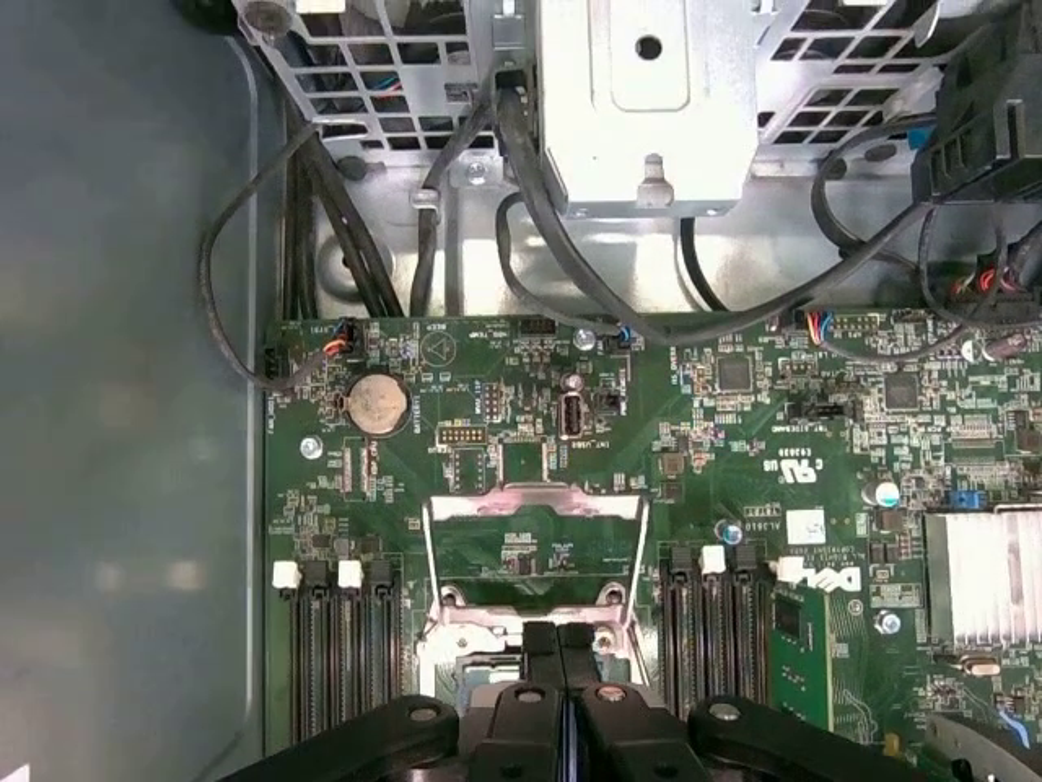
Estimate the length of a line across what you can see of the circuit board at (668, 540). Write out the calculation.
Real size ≈ 22.6 cm
Edges: (266, 533), (926, 546)
Size in the image = √((926 - 266)² + (546 - 533)²) = 660 px
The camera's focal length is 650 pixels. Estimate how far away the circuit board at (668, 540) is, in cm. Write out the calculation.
Depth = focal length × real size / size in the image = 650 × 22.6 / 660 = 22.3 cm
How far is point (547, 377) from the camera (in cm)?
22.3
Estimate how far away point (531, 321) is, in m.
0.222
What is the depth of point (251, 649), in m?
0.210
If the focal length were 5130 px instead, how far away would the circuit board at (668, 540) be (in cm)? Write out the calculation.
Depth = focal length × real size / size in the image = 5130 × 22.6 / 660 = 175.7 cm
